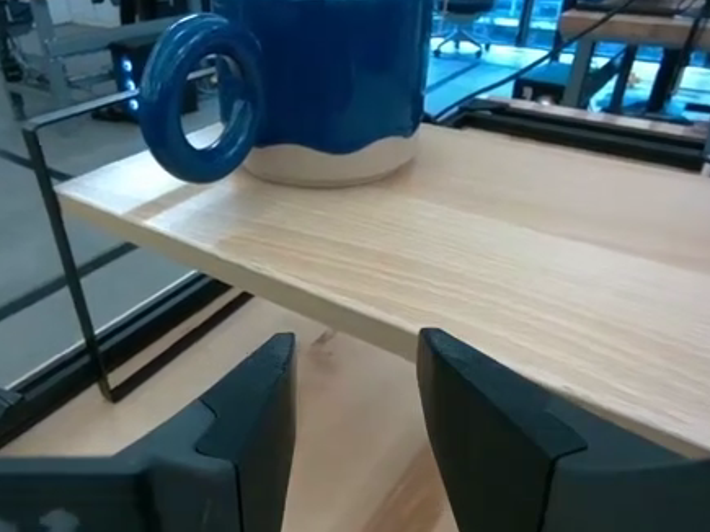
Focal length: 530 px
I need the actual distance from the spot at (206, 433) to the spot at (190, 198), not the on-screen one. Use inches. About 8 inches
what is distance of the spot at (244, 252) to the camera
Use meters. About 0.21 meters
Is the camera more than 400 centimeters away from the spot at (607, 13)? No
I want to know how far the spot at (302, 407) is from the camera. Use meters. About 0.34 meters
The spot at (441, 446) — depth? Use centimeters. About 9 centimeters
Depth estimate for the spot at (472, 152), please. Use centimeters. About 32 centimeters
